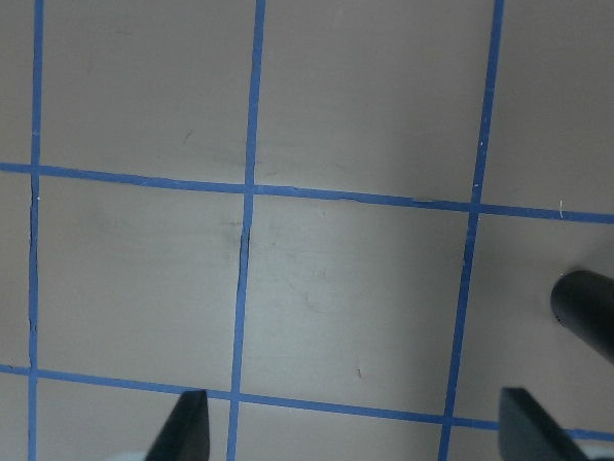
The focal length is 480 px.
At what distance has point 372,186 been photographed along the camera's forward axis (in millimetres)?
505

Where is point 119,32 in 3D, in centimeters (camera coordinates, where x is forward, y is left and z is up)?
(50.8, 19.9, 21.1)

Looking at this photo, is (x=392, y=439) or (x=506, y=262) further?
(x=392, y=439)

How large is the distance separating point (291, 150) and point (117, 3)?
241mm

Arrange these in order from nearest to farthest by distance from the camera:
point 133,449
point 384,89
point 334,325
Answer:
point 384,89, point 334,325, point 133,449

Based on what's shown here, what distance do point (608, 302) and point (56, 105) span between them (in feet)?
1.916

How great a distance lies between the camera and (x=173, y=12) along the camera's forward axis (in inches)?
19.69

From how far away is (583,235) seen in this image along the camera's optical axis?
493 millimetres

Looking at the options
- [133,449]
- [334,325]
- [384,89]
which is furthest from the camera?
[133,449]

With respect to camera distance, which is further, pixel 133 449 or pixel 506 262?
pixel 133 449

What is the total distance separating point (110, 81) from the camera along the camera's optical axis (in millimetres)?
515

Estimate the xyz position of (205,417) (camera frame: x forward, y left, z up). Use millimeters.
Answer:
(142, 30, -55)

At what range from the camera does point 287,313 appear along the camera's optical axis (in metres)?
0.530

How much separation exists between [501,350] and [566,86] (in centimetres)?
28.4

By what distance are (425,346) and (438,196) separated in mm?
165

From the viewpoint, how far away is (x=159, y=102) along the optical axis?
0.513 meters

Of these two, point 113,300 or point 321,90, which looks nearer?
point 321,90

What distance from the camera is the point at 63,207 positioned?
1.763ft

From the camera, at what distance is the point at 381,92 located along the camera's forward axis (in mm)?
492

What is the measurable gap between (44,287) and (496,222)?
20.04 inches

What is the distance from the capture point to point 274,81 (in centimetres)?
50.0

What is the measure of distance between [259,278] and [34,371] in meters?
0.294

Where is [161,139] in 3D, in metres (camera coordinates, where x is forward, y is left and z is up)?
(0.518, 0.157, 0.099)
